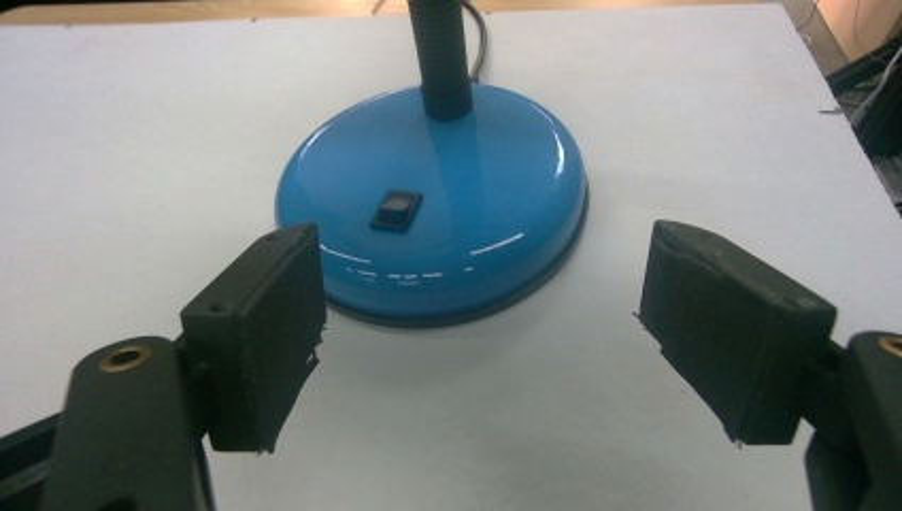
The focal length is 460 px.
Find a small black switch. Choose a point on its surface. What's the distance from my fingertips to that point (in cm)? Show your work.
Where the fingertips would meet: at (486, 282), depth: about 11.2 cm
Small black switch: at (394, 209), depth: about 18.1 cm
Forward = object depth - fingertip depth = 18.1 - 11.2 = 6.9 cm
Right of the fingertips: about -3.1 cm
Down from the fingertips: about -2.4 cm
Distance = sqrt(forward^2 + right^2 + down^2) = sqrt(6.9^2 + (-3.1)^2 + (-2.4)^2) = 7.9 cm
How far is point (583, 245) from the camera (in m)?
0.197
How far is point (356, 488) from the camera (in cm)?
14.5
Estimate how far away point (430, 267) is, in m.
0.169
